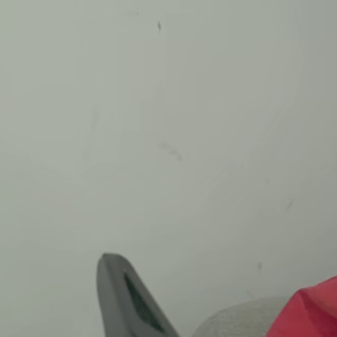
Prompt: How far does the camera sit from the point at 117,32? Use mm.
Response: 636 mm

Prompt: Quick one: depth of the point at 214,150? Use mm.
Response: 694 mm

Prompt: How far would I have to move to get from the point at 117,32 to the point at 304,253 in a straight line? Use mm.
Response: 411 mm

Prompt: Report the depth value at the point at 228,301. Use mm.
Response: 759 mm

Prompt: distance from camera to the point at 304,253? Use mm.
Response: 753 mm

